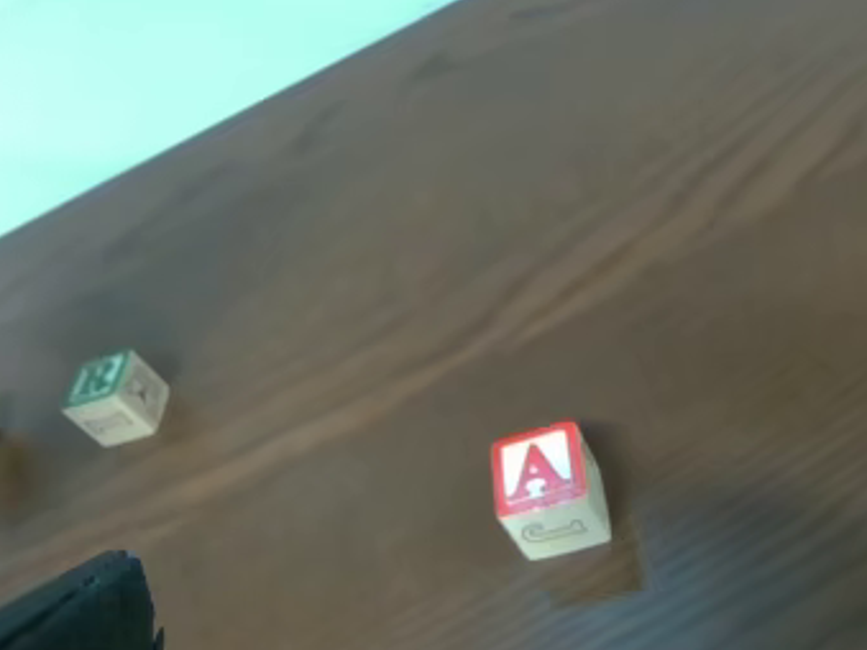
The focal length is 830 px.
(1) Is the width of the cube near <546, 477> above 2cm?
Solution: Yes
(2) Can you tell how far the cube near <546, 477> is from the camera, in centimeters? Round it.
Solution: 26
